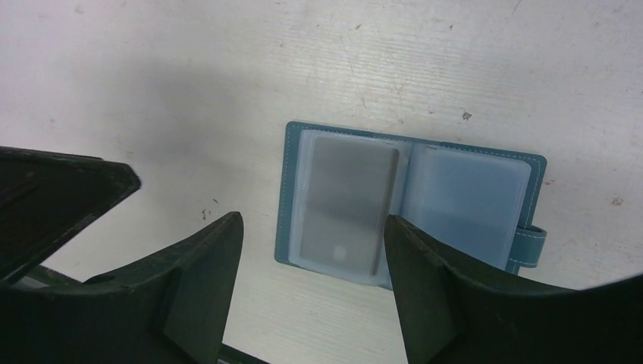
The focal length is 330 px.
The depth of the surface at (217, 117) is 24.2 cm.
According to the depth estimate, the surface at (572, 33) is 17.4 cm from the camera.
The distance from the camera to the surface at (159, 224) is 27.5 cm.
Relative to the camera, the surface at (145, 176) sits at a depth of 27.0 cm.
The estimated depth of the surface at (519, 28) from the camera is 18.0 cm.
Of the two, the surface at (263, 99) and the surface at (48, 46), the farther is the surface at (48, 46).
